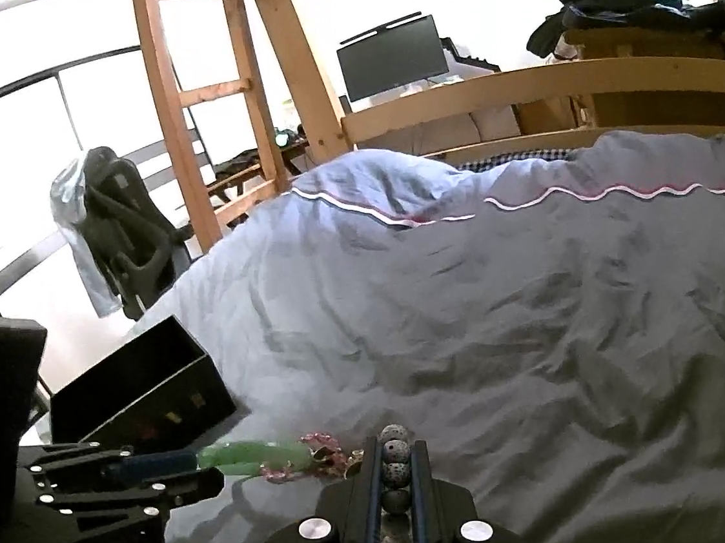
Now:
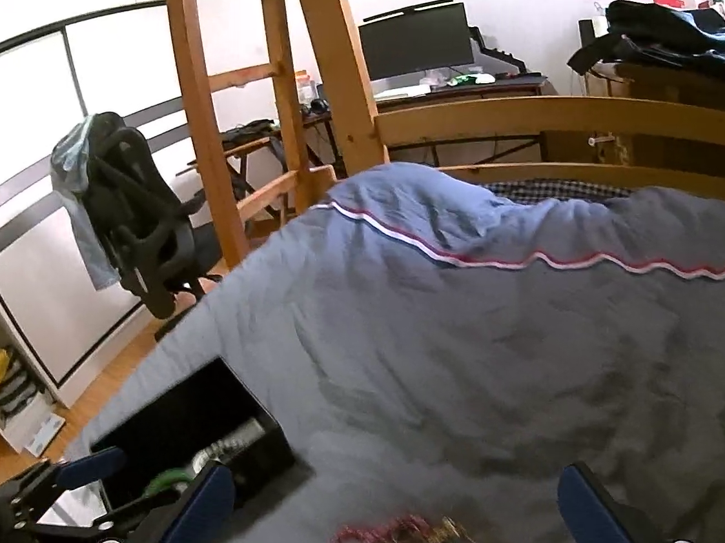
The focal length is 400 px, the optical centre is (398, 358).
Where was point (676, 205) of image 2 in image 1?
[633, 142]
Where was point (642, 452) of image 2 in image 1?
[592, 339]
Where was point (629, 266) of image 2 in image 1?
[582, 196]
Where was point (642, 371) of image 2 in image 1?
[591, 266]
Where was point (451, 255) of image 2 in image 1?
[405, 218]
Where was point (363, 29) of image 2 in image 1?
[340, 52]
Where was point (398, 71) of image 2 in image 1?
[378, 88]
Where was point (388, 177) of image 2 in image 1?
[347, 162]
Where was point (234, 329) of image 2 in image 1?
[195, 302]
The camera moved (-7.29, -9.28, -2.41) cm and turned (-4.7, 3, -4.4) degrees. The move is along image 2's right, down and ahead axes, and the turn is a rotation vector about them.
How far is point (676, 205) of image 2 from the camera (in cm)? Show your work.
In image 1: (633, 142)
Lens distortion: too large to triangulate
Depth ≈ 44.5 cm
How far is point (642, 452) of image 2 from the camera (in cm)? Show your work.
In image 1: (592, 339)
Lens distortion: too large to triangulate
Depth ≈ 25.7 cm
